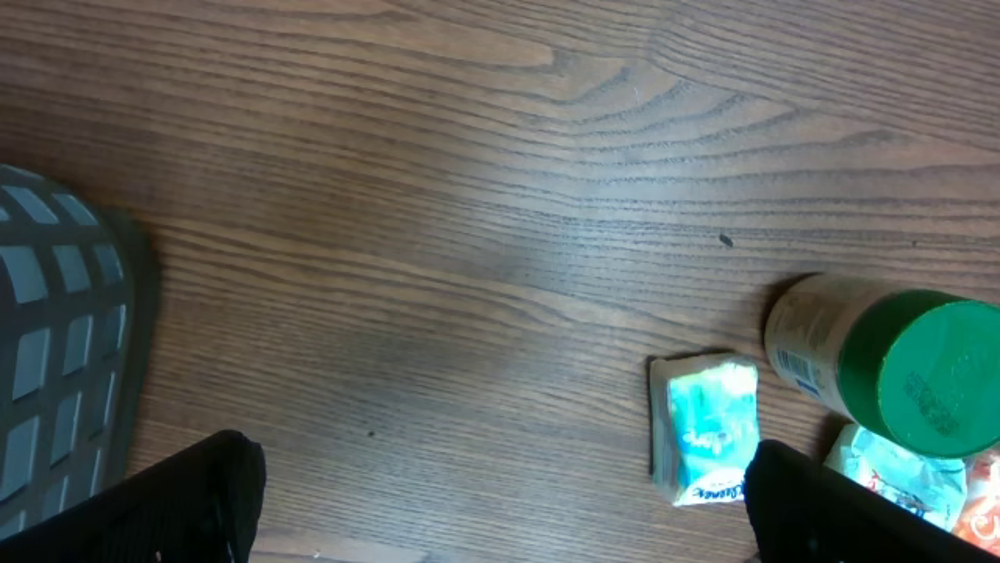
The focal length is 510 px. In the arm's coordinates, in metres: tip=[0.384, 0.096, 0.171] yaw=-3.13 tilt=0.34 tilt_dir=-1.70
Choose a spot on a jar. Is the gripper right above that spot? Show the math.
Jar: pixel (883, 346)
Going straight down, the gripper lands at: (484, 308)
Offset right in the image ~ 0.156 m
Offset up in the image ~ -0.002 m
Image right, in the arm's axes = (cos(yaw), sin(yaw)) = (cos(-3.13), sin(-3.13)) = (-1.000, -0.012)
Image up, in the arm's axes = (-sin(yaw), cos(yaw)) = (0.012, -1.000)
Move = offset right * image right + offset up * image up = 0.156 * (-1.000, -0.012) + (-0.002) * (0.012, -1.000) = (-0.156, 0.000) m
New position = tip + move = (0.384, 0.096) + (-0.156, 0.000) = (0.228, 0.096) m
Distance to move = sqrt((-0.156)**2 + 0.000**2) = 0.156 m
Lined up (within 0.02 m)? 0.156 >= 0.02, so no
